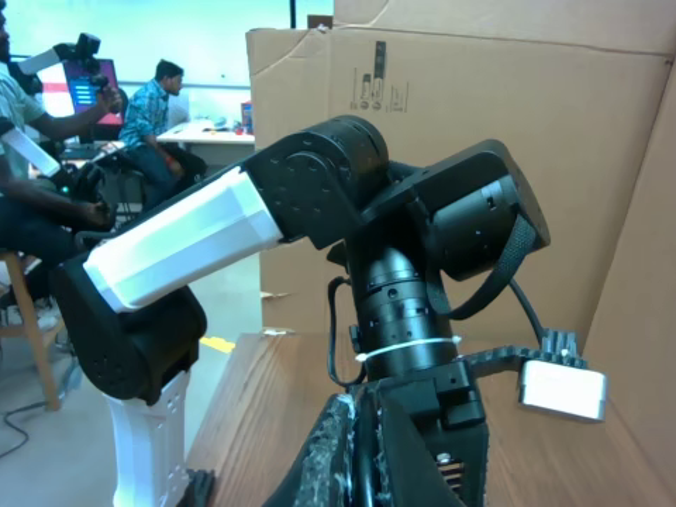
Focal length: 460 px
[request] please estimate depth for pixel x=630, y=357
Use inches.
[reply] 33.2 inches
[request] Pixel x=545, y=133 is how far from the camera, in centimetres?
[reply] 92.2 centimetres
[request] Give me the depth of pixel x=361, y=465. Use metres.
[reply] 0.076 metres
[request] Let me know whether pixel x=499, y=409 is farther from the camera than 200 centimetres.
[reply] no
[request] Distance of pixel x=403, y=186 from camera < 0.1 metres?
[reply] no
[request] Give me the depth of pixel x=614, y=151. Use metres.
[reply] 0.929 metres
